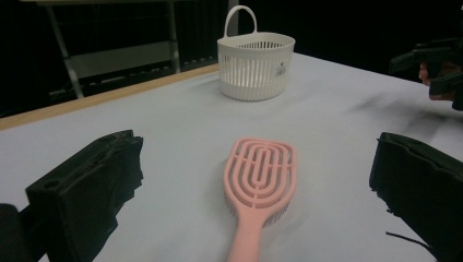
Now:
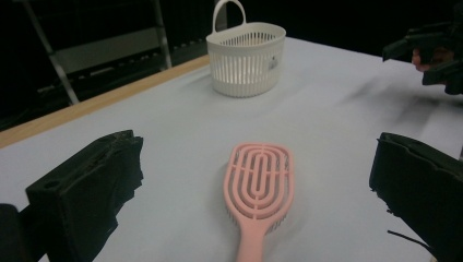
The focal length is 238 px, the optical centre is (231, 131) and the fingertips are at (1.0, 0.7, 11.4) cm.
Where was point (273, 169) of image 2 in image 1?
[276, 162]
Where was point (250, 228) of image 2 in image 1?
[248, 216]
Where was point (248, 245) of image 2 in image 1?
[245, 232]
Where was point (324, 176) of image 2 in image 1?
[328, 177]
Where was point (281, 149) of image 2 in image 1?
[284, 145]
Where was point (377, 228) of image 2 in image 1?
[377, 228]
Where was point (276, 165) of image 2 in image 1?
[279, 159]
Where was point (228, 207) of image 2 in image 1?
[227, 196]
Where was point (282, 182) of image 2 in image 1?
[284, 175]
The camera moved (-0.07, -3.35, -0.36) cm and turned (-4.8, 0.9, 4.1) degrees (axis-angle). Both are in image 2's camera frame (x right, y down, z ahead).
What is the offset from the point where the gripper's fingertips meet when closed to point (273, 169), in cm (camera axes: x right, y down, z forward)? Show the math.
In image 1: (276, 162)
Lens distortion: small
Without the rotation = (276, 162) rotated by (4.8, -0.9, -4.1) degrees = (273, 139)
Shift in y = 139 - 169 = -30 px
Pixels from centre = 139 - 131 = 8 px
Depth = (focal length * move down - pixels from centre * move ahead) / shift = (238 * (-3.35) - 8 * (-0.36)) / (-30) = (-797.3 - (-2.88)) / (-30) = -794.42 / (-30) = 26.5 cm
Right of the camera = (x - centre x) * depth / focal length = (273 - 231) * 26.5 / 238 = 4.7 cm
Down from the camera = (y - centre y) * depth / focal length = (169 - 131) * 26.5 / 238 = 4.2 cm
Offset = (right, down, depth) - fingertips = (4.7, 4.2, 26.5) - (1.0, 0.7, 11.4) = (3.7, 3.5, 15.1) cm
Between the fingers? no
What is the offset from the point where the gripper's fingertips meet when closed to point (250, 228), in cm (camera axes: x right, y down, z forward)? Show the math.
In image 1: (248, 216)
Lens distortion: small
Without the rotation = (248, 216) rotated by (4.8, -0.9, -4.1) degrees = (249, 193)
Shift in y = 193 - 228 = -35 px
Pixels from centre = 193 - 131 = 62 px
Depth = (focal length * move down - pixels from centre * move ahead) / shift = (238 * (-3.35) - 62 * (-0.36)) / (-35) = (-797.3 - (-22.32)) / (-35) = -774.98 / (-35) = 22.1 cm
Right of the camera = (x - centre x) * depth / focal length = (250 - 231) * 22.1 / 238 = 1.8 cm
Down from the camera = (y - centre y) * depth / focal length = (228 - 131) * 22.1 / 238 = 9.0 cm
Offset = (right, down, depth) - fingertips = (1.8, 9.0, 22.1) - (1.0, 0.7, 11.4) = (0.8, 8.3, 10.7) cm
Between the fingers? no
